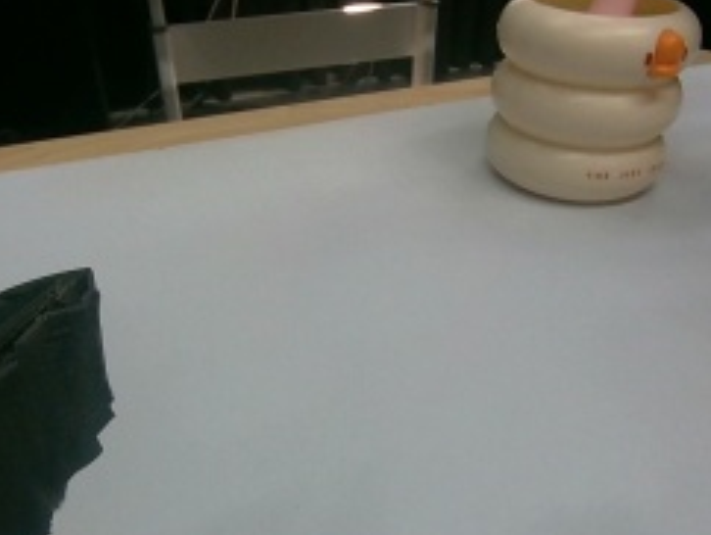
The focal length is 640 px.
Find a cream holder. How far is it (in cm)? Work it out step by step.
Location: (586, 77)
Edge pixels: (495, 85), (679, 103)
Apparent size = sqrt((679 - 495)^2 + (103 - 85)^2) = 185 px
Real size ≈ 9.5 cm
Distance from the camera = focal length * real size / apparent size = 640 * 9.5 / 185 = 32.9 cm
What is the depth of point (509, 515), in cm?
19.2
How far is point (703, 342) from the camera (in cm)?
25.8
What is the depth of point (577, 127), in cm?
32.7
